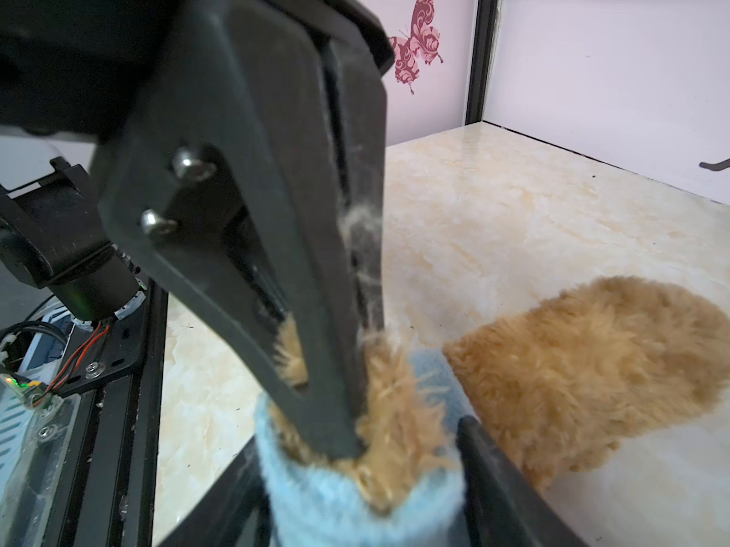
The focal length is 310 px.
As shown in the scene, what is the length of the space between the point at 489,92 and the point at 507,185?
0.375m

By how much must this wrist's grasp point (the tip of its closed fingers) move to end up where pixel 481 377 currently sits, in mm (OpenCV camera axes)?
(45, -9, 23)

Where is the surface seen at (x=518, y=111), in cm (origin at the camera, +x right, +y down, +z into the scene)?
(35.1, -34.8, 68.4)

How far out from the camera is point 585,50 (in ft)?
1.743

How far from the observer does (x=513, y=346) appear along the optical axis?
127 millimetres

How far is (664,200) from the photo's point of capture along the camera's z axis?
428 millimetres

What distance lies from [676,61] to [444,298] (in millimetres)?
504

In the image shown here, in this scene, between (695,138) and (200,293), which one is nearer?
(200,293)

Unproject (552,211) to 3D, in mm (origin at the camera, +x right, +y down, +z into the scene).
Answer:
(267, -83, 431)

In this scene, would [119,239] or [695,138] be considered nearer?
[119,239]

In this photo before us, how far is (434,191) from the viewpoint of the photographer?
50.4cm

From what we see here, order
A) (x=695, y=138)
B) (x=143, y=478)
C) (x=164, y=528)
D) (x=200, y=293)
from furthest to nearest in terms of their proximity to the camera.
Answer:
1. (x=695, y=138)
2. (x=143, y=478)
3. (x=164, y=528)
4. (x=200, y=293)

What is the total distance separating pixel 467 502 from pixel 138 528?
0.771 ft

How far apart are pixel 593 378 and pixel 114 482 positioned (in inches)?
12.06

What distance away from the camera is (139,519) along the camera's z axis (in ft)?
0.694

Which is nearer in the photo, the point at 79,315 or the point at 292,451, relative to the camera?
the point at 292,451

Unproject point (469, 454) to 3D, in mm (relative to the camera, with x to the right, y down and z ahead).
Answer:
(28, 45, 83)

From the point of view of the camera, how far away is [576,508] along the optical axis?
0.642 feet

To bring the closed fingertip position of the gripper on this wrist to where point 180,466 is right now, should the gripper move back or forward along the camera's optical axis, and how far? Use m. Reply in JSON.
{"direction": "forward", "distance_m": 0.138}

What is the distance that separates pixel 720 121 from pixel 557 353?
56.3 cm

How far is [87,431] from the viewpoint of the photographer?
0.258 meters

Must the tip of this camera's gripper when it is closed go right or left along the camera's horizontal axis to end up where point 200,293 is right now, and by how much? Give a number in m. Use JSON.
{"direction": "left", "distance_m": 0.038}

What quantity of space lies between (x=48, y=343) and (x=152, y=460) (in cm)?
20.8

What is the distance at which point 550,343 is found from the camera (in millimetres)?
127

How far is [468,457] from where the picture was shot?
83 millimetres

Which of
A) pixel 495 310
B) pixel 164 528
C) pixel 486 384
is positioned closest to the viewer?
pixel 486 384

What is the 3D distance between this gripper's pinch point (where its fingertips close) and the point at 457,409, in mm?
30
